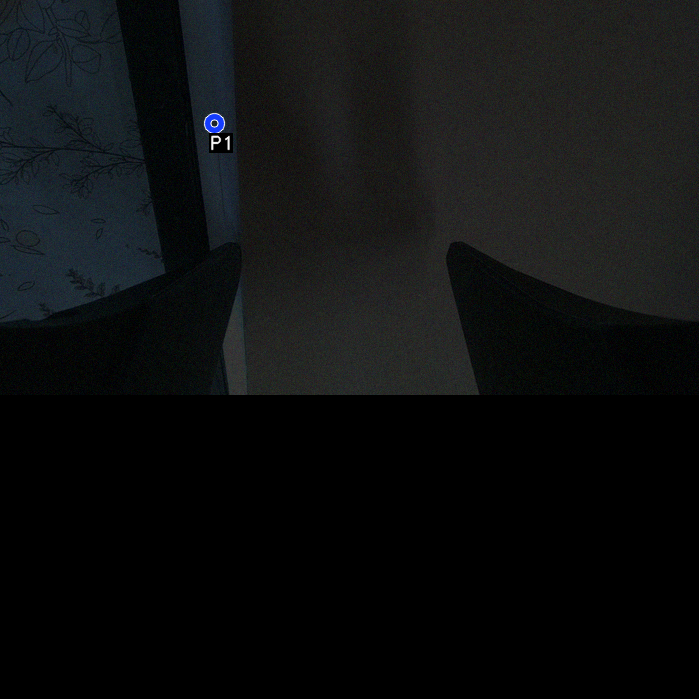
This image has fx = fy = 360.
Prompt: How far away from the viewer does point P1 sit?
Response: 13.2 cm

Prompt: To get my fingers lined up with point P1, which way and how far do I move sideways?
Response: Left 4.9 cm

